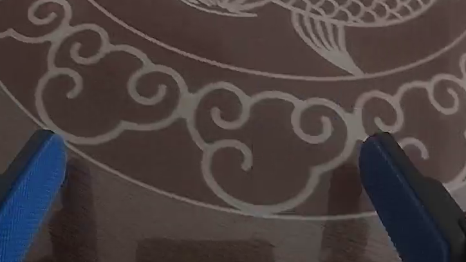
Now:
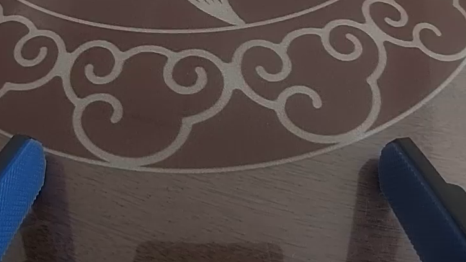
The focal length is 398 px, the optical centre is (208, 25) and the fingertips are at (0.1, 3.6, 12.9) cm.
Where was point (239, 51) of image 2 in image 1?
[359, 102]
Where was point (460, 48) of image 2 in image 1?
out of view
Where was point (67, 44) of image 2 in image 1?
[189, 83]
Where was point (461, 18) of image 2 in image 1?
out of view
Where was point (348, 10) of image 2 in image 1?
[448, 64]
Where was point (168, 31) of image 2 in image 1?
[292, 77]
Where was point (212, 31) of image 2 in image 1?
[334, 79]
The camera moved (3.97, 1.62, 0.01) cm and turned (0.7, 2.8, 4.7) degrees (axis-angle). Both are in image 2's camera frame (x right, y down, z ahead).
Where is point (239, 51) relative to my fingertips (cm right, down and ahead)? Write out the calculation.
Same point in image 1: (359, 102)
Lens distortion: too large to triangulate
Depth by eye ≈ 13.7 cm
Right of the camera = (x - centre x) * depth / focal length = (239 - 208) * 13.7 / 398 = 1.1 cm
Down from the camera = (y - centre y) * depth / focal length = (51 - 25) * 13.7 / 398 = 0.9 cm
Offset = (right, down, depth) - fingertips = (1.1, 0.9, 13.7) - (0.1, 3.6, 12.9) = (1.0, -2.7, 0.8) cm
Would closing now pinch that exact spot? no
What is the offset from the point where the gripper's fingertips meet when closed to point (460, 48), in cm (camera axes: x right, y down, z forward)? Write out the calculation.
Same point in image 1: out of view, so can't triangulate
Depth by eye ≈ 13.7 cm
Right of the camera ≈ 10.2 cm
Down from the camera ≈ 0.9 cm
Offset = (right, down, depth) - fingertips = (10.2, 0.9, 13.7) - (0.1, 3.6, 12.9) = (10.1, -2.7, 0.8) cm
Would closing now pinch that exact spot? no
